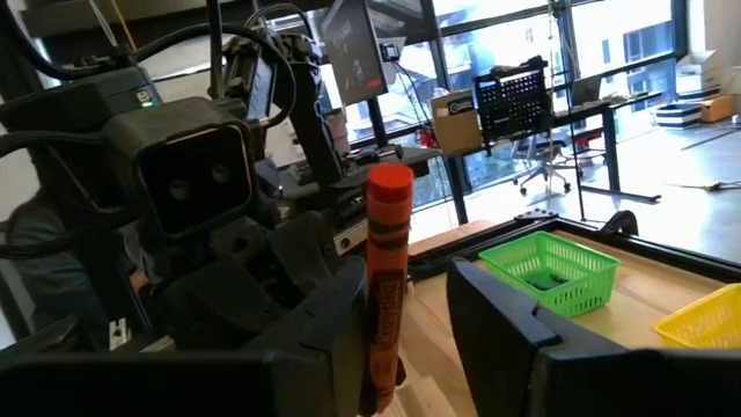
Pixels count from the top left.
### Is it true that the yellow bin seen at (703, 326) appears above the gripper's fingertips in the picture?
No.

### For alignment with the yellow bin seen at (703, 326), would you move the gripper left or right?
Aligning the TCP with the yellow bin seen at (703, 326) requires a shift to the right.

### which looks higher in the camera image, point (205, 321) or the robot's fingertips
The robot's fingertips are higher in the camera image.

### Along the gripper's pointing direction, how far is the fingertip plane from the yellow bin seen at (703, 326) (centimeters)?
Depth-wise, along the approach, the yellow bin seen at (703, 326) lies in front of the fingers by 18.4 centimeters.

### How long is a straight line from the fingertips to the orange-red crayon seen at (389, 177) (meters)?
Measured at the fingertips, my distance to the orange-red crayon seen at (389, 177) is 0.043 meters.

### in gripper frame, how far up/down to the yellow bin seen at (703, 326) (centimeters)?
The gripper's vertical error to the yellow bin seen at (703, 326), expressed in its own frame, is 16.3 centimeters down.

